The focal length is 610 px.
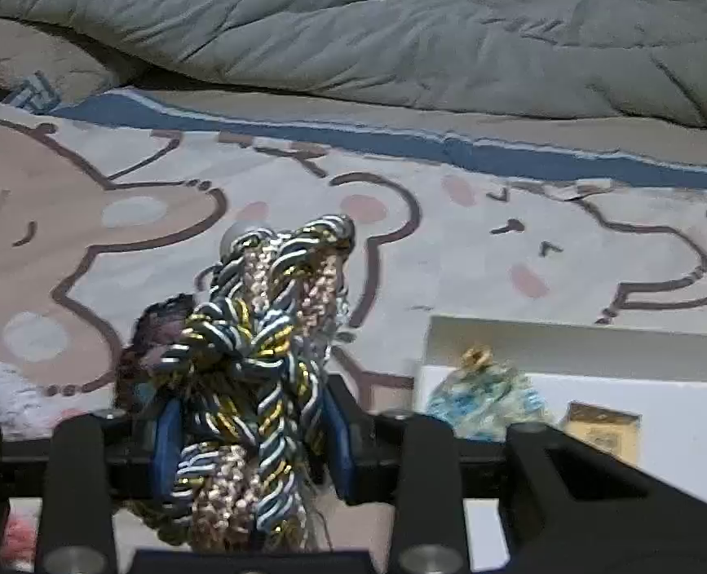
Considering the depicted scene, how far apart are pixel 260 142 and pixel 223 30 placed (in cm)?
22.6

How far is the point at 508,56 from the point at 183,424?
769 mm

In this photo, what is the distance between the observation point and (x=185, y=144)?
0.63 meters

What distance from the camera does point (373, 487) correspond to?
9.8 centimetres

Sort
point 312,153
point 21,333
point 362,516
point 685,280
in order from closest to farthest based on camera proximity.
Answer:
point 362,516
point 21,333
point 685,280
point 312,153

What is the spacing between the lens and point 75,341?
44.1 cm

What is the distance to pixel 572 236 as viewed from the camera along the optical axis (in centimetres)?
56.9

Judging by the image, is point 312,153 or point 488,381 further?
point 312,153

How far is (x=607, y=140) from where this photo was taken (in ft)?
2.41

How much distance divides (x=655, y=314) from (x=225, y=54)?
61.3cm

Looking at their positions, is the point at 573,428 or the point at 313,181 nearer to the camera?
the point at 573,428

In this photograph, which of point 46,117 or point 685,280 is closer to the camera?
point 685,280

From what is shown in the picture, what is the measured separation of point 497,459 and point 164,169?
58.1 cm

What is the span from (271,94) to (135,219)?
0.32 m

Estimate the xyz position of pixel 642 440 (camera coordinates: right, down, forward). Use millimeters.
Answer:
(212, 113, 397)

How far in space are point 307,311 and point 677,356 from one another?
397mm

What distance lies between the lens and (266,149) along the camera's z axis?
0.63 m

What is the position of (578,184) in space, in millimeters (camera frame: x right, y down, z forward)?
(250, -107, 629)

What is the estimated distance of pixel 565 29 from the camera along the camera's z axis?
762mm

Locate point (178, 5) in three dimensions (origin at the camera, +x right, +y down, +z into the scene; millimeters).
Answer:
(-224, -375, 719)

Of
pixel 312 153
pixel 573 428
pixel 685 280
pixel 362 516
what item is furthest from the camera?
pixel 312 153

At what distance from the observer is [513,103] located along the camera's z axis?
0.77m

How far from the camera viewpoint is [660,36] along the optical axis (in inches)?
29.56
